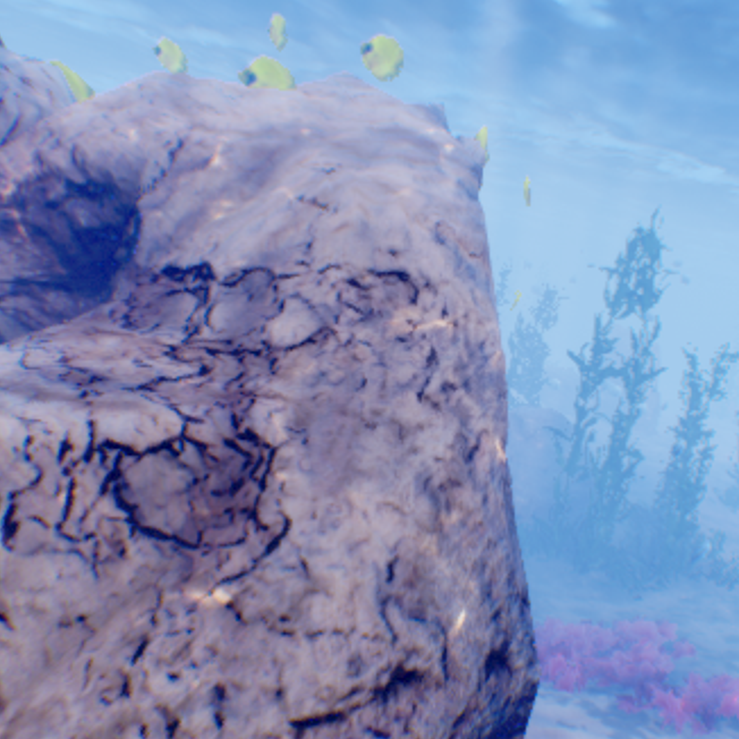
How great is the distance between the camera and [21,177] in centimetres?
601

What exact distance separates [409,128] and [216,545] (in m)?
3.87

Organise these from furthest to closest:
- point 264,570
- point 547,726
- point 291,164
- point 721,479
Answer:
point 721,479, point 547,726, point 291,164, point 264,570

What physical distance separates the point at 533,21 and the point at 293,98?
16276mm

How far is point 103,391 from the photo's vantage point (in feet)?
13.8

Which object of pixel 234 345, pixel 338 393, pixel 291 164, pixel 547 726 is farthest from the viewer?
pixel 547 726

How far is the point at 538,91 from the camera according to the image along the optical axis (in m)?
26.6

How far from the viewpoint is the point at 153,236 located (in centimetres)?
559

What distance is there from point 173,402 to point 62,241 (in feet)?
9.18

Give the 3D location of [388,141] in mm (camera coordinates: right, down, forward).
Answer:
(188, -1803, 5749)

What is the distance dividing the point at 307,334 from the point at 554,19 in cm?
1845

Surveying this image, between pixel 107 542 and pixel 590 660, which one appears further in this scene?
pixel 590 660

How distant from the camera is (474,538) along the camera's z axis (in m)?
4.03

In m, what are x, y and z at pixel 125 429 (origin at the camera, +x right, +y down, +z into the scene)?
(-1.23, 0.31, 3.98)

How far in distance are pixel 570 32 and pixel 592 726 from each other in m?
18.2

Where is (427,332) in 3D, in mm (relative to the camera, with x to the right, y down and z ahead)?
(382, -233, 4458)

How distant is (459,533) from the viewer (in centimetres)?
400

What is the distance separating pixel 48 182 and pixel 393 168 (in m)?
2.72

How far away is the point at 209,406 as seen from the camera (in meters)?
4.16

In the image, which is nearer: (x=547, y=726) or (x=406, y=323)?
(x=406, y=323)

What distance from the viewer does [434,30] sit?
22.9 meters

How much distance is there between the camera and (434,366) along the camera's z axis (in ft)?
14.4

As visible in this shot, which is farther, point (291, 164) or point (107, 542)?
point (291, 164)
